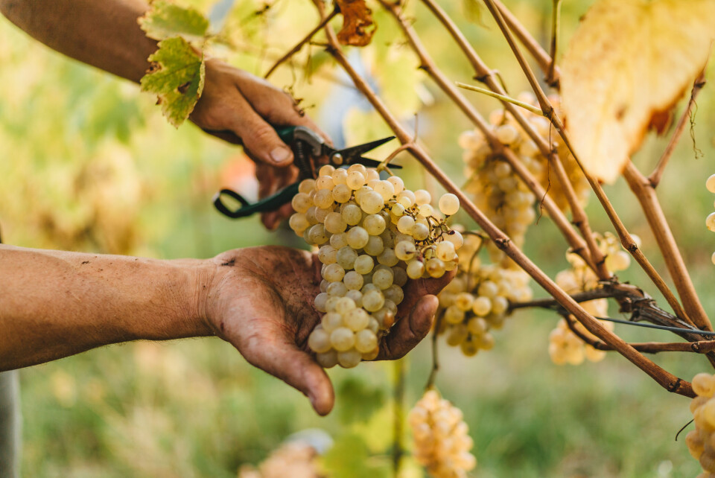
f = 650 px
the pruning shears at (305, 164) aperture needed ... 5.0 cm.
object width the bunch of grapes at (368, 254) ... 11.7 cm.
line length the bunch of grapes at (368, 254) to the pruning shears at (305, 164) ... 14.3 cm.
